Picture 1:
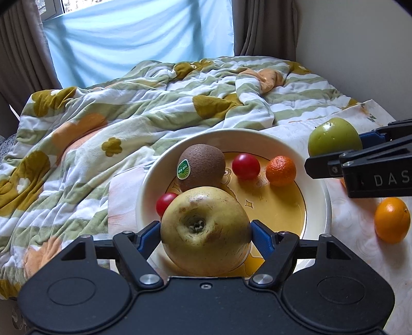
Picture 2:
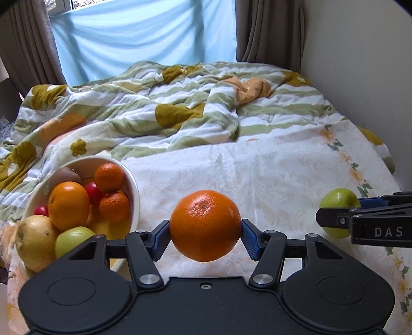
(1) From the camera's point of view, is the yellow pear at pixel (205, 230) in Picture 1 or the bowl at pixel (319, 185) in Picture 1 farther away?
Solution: bowl
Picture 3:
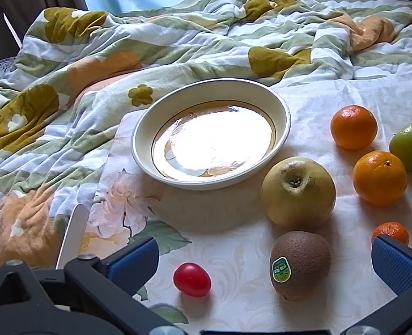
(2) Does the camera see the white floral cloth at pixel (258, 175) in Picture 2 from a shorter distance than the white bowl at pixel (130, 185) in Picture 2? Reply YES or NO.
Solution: NO
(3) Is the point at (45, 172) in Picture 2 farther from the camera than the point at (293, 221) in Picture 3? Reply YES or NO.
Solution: YES
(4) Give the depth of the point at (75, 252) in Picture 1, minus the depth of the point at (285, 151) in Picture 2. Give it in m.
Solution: -0.193
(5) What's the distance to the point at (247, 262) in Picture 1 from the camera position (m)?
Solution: 0.161
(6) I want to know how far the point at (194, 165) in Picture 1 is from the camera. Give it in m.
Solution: 0.188
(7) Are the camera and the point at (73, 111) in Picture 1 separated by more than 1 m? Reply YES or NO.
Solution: NO
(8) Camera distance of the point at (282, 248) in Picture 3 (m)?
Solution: 0.259
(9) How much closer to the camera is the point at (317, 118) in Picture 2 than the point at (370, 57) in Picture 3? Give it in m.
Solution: 0.202
